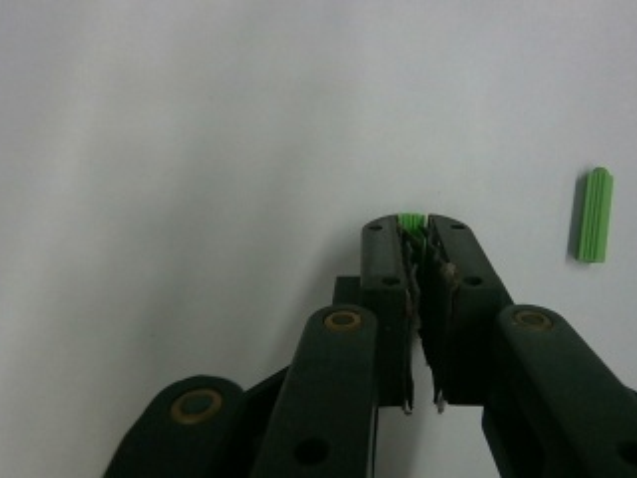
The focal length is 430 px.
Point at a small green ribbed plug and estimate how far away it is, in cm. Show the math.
Pixel: (600, 180)
Endpoints: (590, 262), (601, 167)
Span in pixels = sqrt((601 - 590)**2 + (262 - 167)**2) = 96 px
Actual span ~ 2.7 cm
Depth = focal length * actual span / span in pixels = 430 * 2.7 / 96 = 12.1 cm
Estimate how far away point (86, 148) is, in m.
0.12
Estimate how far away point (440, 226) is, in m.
0.10
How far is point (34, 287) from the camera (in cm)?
11.2
